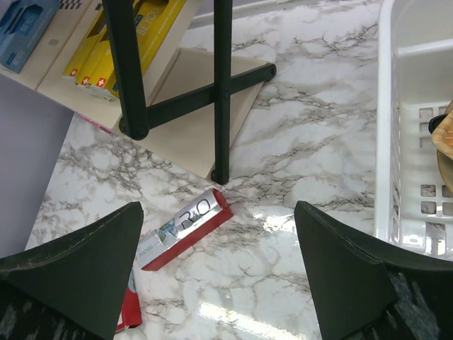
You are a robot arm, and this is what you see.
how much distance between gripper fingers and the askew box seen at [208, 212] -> 304 millimetres
